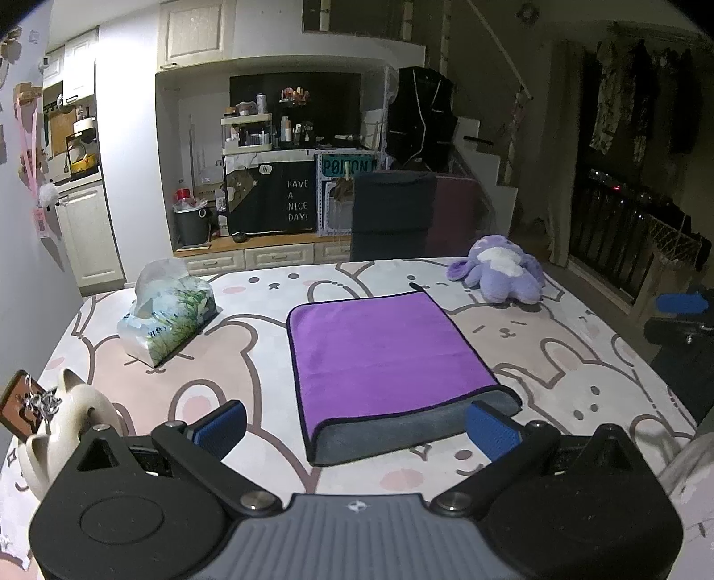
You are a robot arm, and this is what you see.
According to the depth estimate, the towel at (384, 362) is 0.51 metres from the camera.
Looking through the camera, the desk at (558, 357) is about 0.53 metres away.
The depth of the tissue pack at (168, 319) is 0.47 metres.
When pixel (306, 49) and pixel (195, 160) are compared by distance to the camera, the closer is pixel (306, 49).
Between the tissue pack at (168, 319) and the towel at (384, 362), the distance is 0.35 metres.
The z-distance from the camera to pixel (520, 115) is 1.95 metres.
